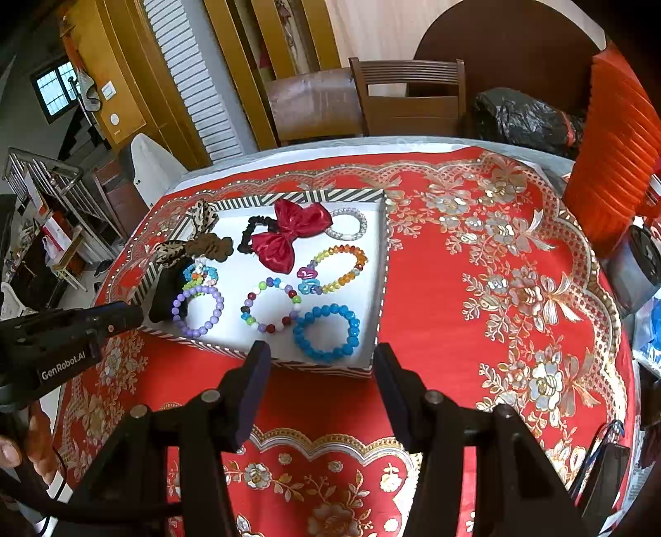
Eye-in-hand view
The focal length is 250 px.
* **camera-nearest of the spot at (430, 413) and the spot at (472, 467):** spot at (430, 413)
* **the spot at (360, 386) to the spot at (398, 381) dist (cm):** 13.1
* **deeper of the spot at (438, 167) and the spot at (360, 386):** spot at (438, 167)
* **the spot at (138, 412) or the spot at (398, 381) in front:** spot at (138, 412)
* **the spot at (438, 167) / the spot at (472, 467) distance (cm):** 43.4
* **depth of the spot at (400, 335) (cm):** 22.7
